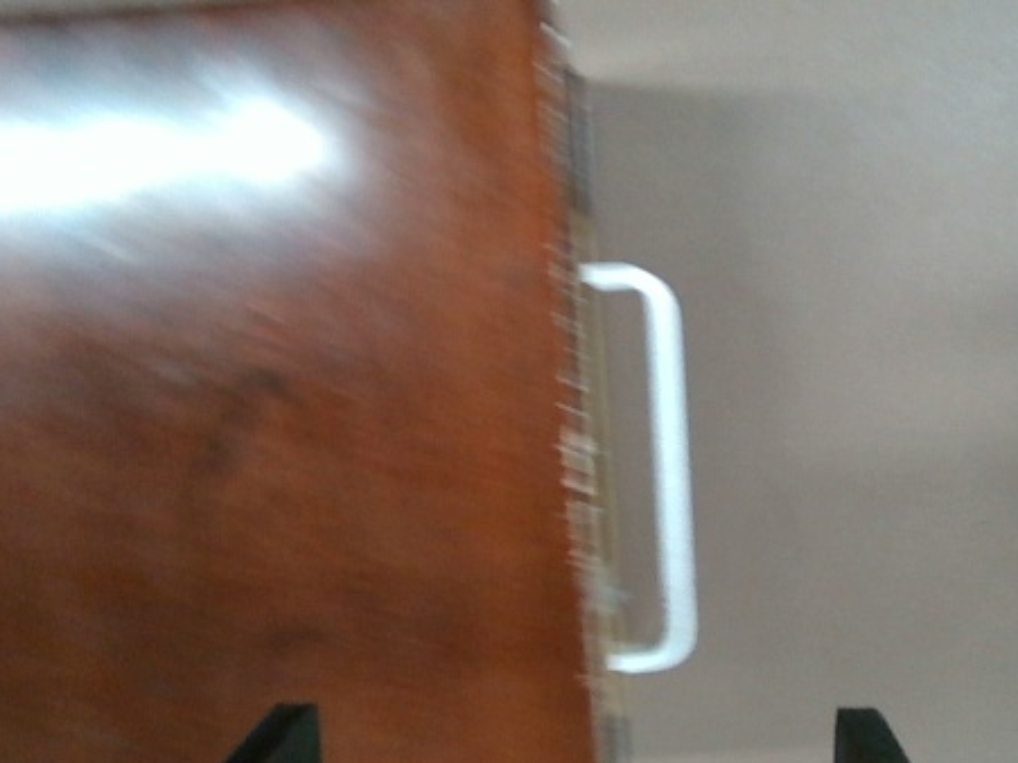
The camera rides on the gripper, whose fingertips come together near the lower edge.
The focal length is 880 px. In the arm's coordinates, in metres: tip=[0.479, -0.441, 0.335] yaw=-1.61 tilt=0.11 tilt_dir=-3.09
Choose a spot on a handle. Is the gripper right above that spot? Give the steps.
Handle: at (667, 653)
Where the gripper would land: (598, 530)
Error right in the image ≈ 0.031 m
Error up in the image ≈ -0.148 m
Image right, in the arm's axes = (cos(yaw), sin(yaw)) = (cos(-1.61), sin(-1.61)) = (-0.039, -0.999)
Image up, in the arm's axes = (-sin(yaw), cos(yaw)) = (0.999, -0.039)
Move = error right * image right + error up * image up = 0.031 * (-0.039, -0.999) + (-0.148) * (0.999, -0.039) = (-0.149, -0.025) m
Goal = tip + move = (0.479, -0.441) + (-0.149, -0.025) = (0.330, -0.466) m
Distance to move = sqrt((-0.149)^2 + (-0.025)^2) = 0.151 m
Lined up (within 0.02 m)? 0.151 >= 0.02, so no
